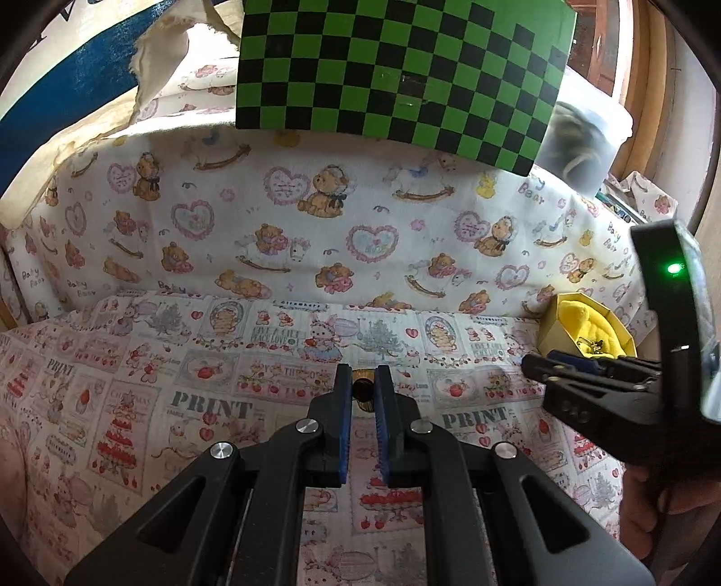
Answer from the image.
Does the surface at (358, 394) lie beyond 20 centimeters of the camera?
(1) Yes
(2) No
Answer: 2
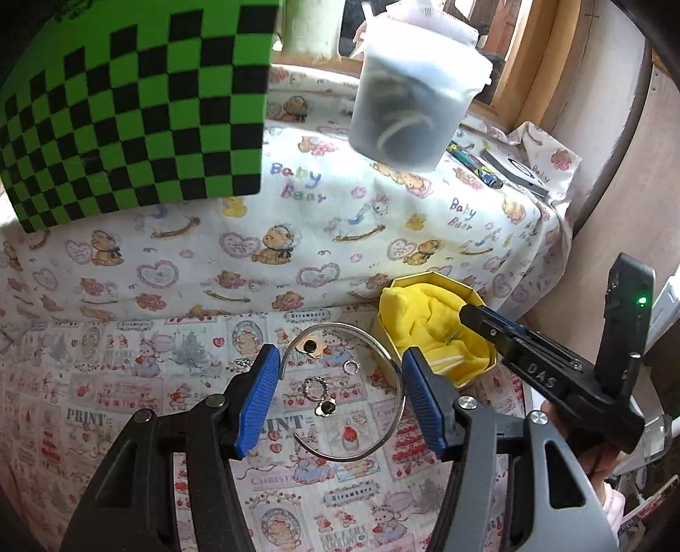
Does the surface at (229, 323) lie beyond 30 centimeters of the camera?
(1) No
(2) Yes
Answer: 1
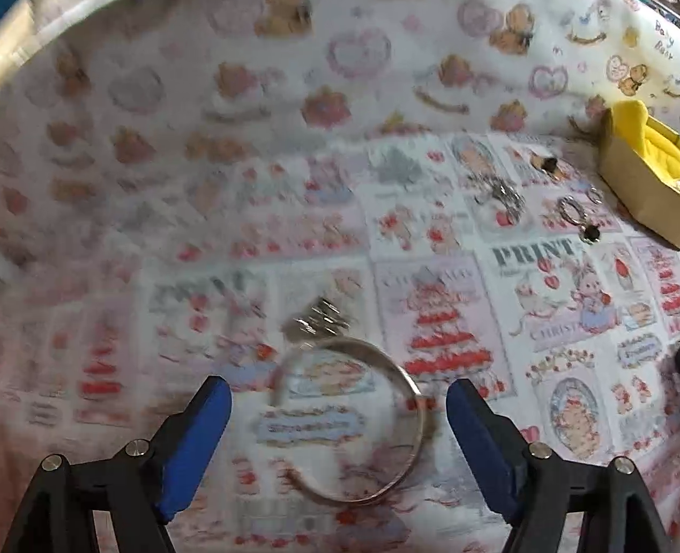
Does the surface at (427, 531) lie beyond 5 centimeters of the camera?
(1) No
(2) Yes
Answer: 2
